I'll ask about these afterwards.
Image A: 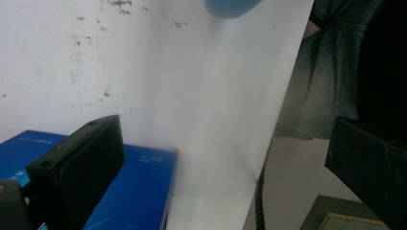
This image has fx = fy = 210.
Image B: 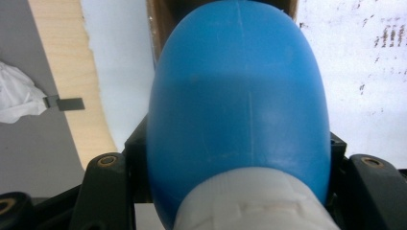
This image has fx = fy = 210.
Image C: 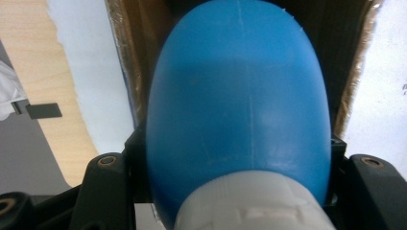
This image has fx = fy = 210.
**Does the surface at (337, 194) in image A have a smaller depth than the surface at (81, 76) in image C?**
No

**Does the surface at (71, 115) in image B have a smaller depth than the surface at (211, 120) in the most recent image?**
No

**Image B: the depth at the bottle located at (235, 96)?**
6.4 cm

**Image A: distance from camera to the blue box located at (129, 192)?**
24.6 cm

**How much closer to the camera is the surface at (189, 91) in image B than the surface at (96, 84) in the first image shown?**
23.4 cm

